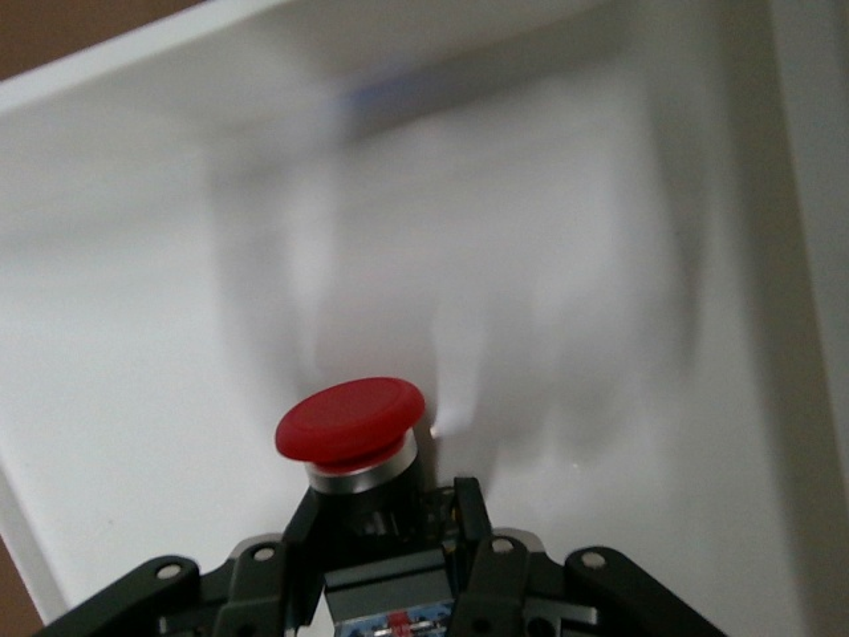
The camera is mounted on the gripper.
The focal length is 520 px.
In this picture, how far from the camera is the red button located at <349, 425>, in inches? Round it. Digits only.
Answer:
5
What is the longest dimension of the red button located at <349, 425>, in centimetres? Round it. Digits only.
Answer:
4
